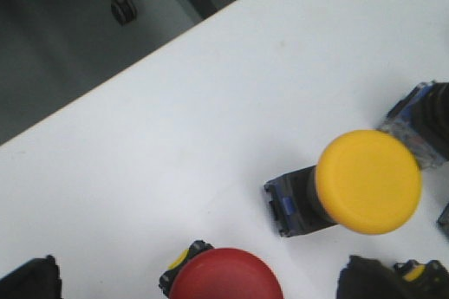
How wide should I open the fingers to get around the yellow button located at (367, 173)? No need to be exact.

4 cm

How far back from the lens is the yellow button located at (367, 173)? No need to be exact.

15 cm

